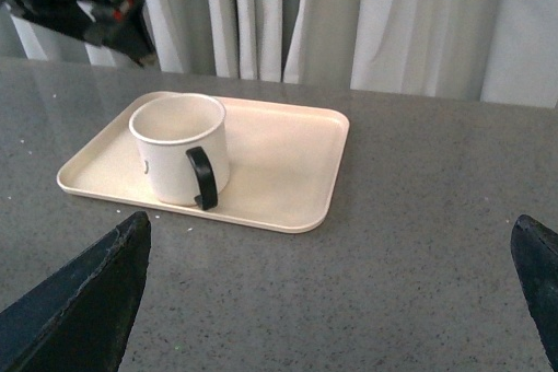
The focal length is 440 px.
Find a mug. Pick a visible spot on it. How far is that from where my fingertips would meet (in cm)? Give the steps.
Where the fingertips would meet: pixel (330, 226), depth ≈ 10.0 cm
Mug: pixel (177, 129), depth ≈ 48.2 cm
Ahead = object depth - fingertip depth = 48.2 - 10.0 = 38.2 cm
Right of the fingertips ≈ -13.8 cm
Down from the fingertips ≈ -2.1 cm
Straight-line distance = sqrt(ahead^2 + right^2 + down^2) = sqrt(38.2^2 + (-13.8)^2 + (-2.1)^2) = 40.7 cm
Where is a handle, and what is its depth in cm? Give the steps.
Position in the image: (206, 200)
Edge pixels: (197, 147), (208, 208)
Size in the image = sqrt((208 - 197)^2 + (208 - 147)^2) = 62 px
Physical size ≈ 5.9 cm
Depth = focal length * physical size / size in the image = 440 * 5.9 / 62 = 41.9 cm
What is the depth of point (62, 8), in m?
0.353
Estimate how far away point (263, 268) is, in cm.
38.4
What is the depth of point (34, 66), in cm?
76.0
